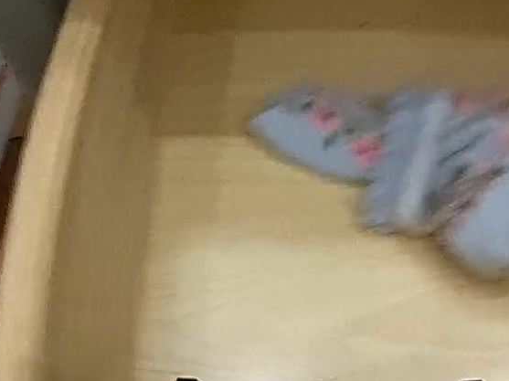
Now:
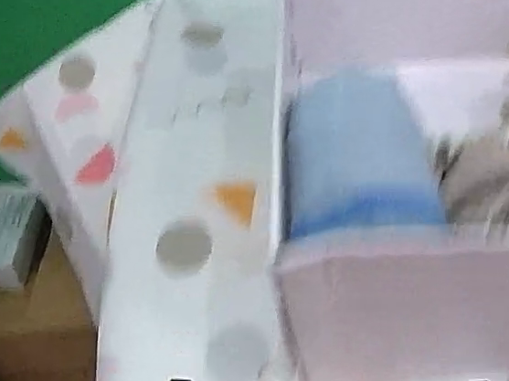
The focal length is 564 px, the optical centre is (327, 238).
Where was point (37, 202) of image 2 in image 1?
out of view
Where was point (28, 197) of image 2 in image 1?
out of view
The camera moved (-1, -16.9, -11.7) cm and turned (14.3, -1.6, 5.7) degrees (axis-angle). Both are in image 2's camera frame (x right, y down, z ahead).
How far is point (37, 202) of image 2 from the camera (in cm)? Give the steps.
In image 1: out of view, so can't triangulate
Depth: about 62.2 cm
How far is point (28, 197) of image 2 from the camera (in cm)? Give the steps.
In image 1: out of view, so can't triangulate
Depth: about 61.9 cm
